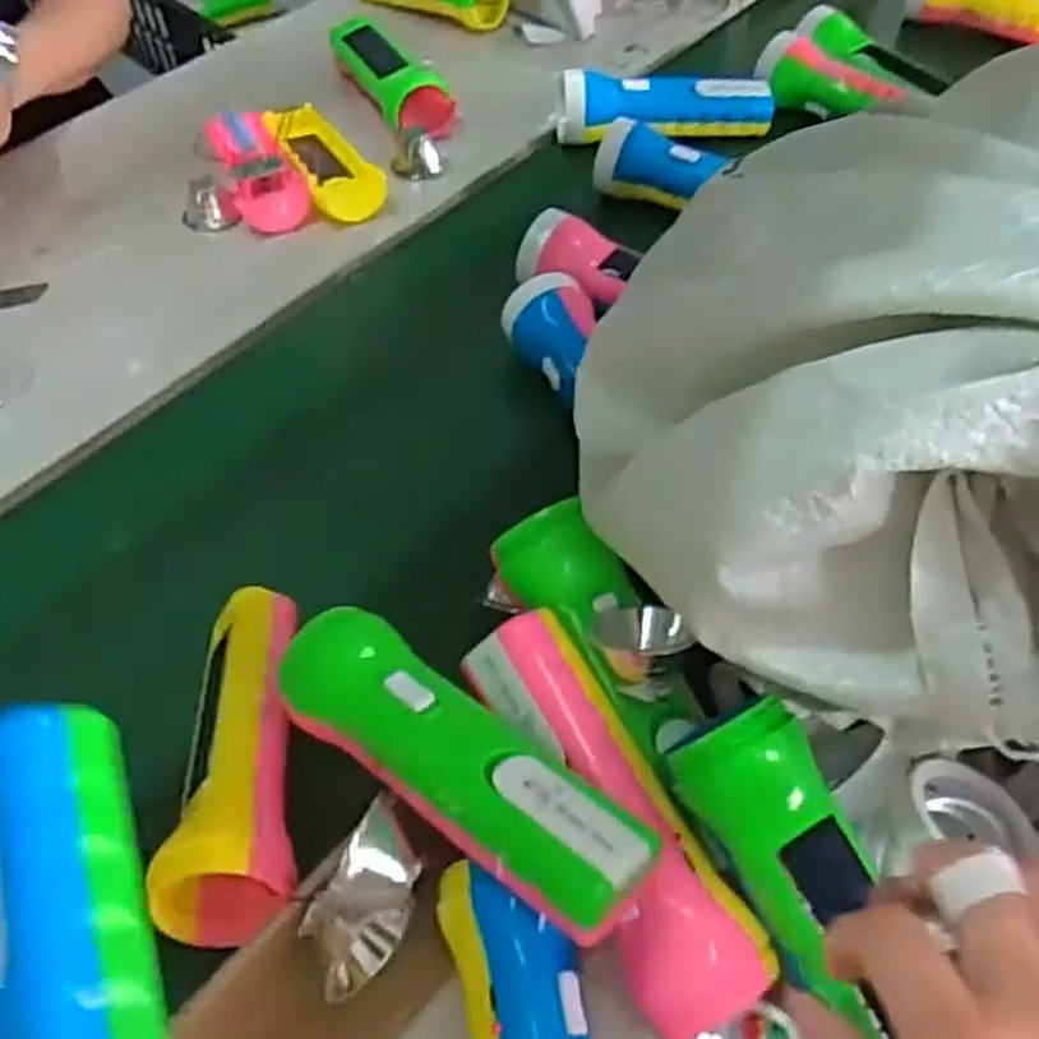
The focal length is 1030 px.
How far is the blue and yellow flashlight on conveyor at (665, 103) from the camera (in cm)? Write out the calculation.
Opposite edges: (560, 107), (776, 107)
Physical size ≈ 16.2 cm
Size in pixels = 776 - 560 = 216 px
Distance from the camera = focal length × physical size / size in pixels = 1030 × 16.2 / 216 = 77.2 cm
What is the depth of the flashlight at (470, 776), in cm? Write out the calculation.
Opposite edges: (293, 636), (634, 898)
Physical size ≈ 15.9 cm
Size in pixels = √((634 - 293)² + (898 - 636)²) = 430 px
Distance from the camera = focal length × physical size / size in pixels = 1030 × 15.9 / 430 = 38.1 cm
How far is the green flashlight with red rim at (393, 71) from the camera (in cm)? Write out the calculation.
Opposite edges: (344, 21), (444, 137)
Physical size ≈ 12.1 cm
Size in pixels = √((444 - 344)² + (137 - 21)²) = 153 px
Distance from the camera = focal length × physical size / size in pixels = 1030 × 12.1 / 153 = 81.5 cm
